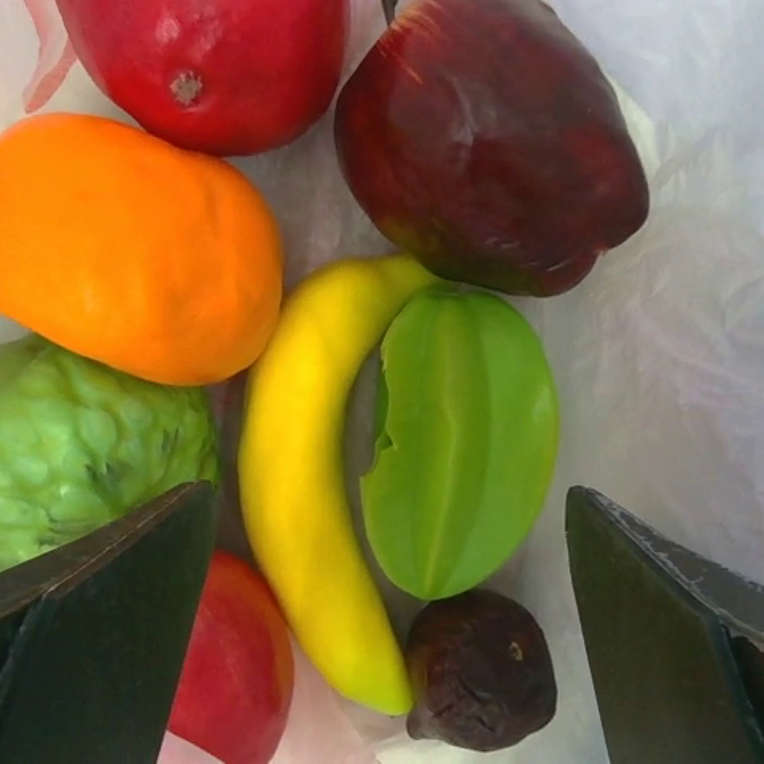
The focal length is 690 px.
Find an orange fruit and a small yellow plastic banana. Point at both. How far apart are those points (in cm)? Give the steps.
Orange fruit: pixel (116, 239), depth ≈ 15.4 cm
Small yellow plastic banana: pixel (341, 309), depth ≈ 20.0 cm
Gap across the image ≈ 4.7 cm
Depth gap = 20.0 − 15.4 = 4.6 cm
Straight-line distance = √(gap across the image² + depth gap²) = √(4.7² + 4.6²) = 6.6 cm
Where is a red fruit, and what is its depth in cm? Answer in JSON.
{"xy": [214, 67], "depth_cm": 15.6}
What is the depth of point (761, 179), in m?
0.237
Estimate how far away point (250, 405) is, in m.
0.201
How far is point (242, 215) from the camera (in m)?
0.172
